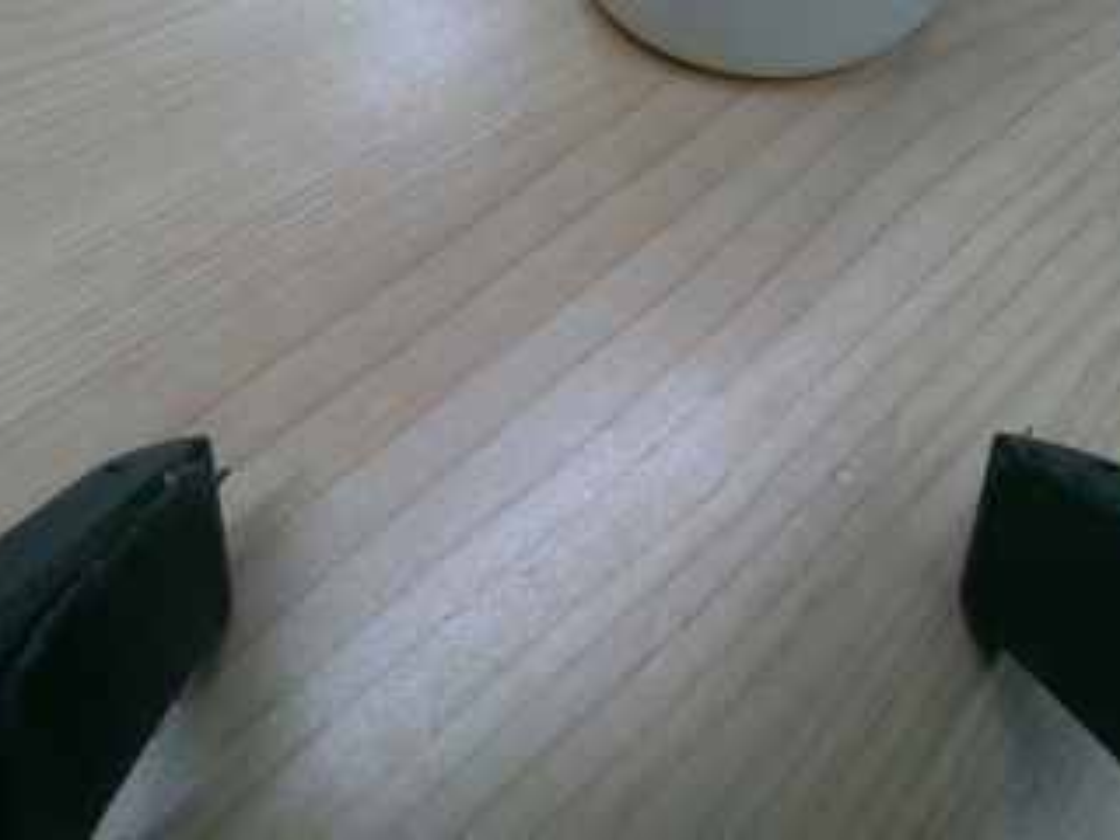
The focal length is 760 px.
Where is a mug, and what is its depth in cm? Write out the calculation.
Position in the image: (733, 43)
Endpoints: (638, 38), (904, 38)
Apparent size = 904 - 638 = 266 px
True size: about 5.1 cm
Depth = focal length * true size / apparent size = 760 * 5.1 / 266 = 14.6 cm
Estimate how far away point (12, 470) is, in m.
0.108
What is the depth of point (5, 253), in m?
0.124
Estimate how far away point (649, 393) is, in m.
0.119
